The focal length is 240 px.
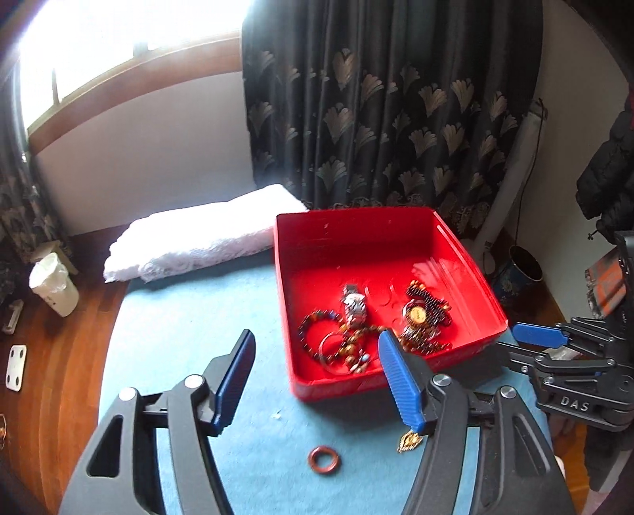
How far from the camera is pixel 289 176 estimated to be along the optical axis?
0.83m

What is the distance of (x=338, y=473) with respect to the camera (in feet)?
0.56

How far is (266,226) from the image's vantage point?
13.20 inches

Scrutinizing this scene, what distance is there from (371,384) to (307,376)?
0.227 feet

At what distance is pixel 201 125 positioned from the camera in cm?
70.9

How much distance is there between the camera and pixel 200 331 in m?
0.27

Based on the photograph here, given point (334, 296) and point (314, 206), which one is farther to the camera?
point (314, 206)

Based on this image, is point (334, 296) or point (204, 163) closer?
point (334, 296)

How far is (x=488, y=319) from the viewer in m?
0.25

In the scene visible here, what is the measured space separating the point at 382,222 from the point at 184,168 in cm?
87.7

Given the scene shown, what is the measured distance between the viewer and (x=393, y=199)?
3.490 feet

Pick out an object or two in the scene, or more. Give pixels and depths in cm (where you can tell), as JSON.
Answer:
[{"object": "small gold pendant", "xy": [410, 441], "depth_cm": 18.7}, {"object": "white bin", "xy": [54, 283]}, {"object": "folded white lace cloth", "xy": [198, 234]}, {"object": "brown ring", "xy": [324, 460]}, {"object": "red box", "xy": [468, 273], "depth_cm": 28.7}, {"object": "metal watch", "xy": [354, 305], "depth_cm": 27.3}]

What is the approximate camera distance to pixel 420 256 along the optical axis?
1.226 ft

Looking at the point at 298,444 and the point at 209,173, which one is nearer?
the point at 298,444

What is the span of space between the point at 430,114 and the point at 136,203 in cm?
137.5

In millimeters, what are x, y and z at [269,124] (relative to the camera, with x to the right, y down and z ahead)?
(-174, -530, 769)

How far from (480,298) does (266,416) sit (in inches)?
11.45

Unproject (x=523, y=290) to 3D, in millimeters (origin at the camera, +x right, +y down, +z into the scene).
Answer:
(915, 92, 786)
